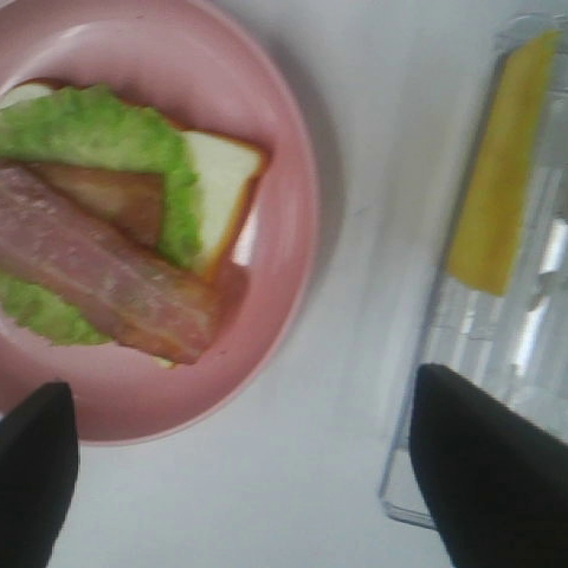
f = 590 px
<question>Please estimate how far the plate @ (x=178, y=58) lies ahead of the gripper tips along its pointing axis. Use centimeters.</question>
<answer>Looks like 18.0 cm.</answer>
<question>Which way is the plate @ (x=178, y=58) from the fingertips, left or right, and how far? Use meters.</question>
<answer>Roughly 0.021 m left for the plate @ (x=178, y=58).</answer>
